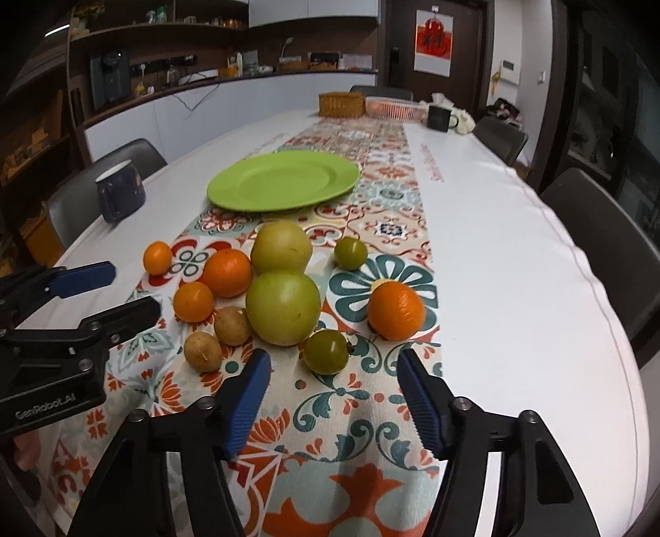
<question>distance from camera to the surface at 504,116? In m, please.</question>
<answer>1.327 m.</answer>
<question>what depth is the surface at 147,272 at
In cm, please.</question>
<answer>22.3 cm.</answer>
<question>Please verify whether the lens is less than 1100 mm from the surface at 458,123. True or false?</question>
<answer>True.</answer>
